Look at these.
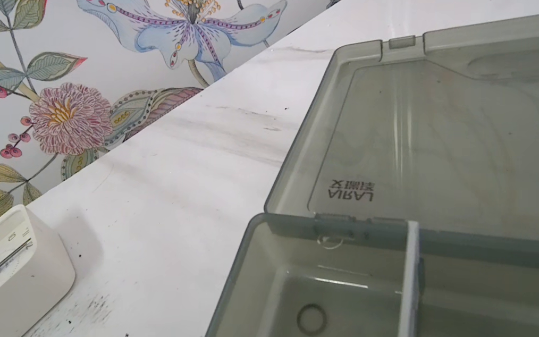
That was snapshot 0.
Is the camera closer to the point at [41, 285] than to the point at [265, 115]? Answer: Yes.
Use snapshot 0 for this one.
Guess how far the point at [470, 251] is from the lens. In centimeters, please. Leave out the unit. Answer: 15.0
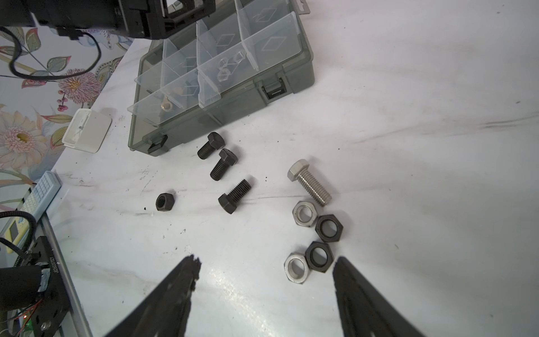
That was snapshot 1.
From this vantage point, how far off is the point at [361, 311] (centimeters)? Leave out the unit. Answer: 7.1
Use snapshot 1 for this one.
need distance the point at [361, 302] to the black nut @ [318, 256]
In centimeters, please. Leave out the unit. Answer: 12.5
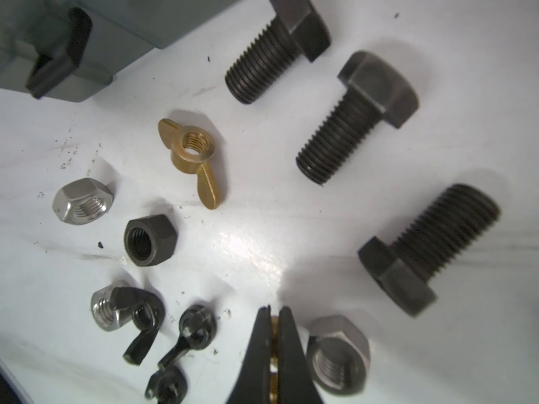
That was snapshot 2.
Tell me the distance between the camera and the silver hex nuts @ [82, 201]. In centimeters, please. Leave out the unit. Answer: 12.2
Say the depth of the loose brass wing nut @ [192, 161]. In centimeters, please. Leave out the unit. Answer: 9.8
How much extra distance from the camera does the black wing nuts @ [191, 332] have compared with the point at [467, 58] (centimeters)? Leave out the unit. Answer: 4.3
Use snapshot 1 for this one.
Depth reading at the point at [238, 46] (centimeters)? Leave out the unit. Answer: 24.9
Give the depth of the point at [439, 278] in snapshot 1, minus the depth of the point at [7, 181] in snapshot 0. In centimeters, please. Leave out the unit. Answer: -24.4
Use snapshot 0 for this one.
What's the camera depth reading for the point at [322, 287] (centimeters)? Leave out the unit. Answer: 19.7
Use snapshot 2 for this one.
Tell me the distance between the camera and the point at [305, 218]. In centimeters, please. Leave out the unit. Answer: 10.0
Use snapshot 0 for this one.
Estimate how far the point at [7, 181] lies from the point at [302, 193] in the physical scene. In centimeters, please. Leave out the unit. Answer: 37.2
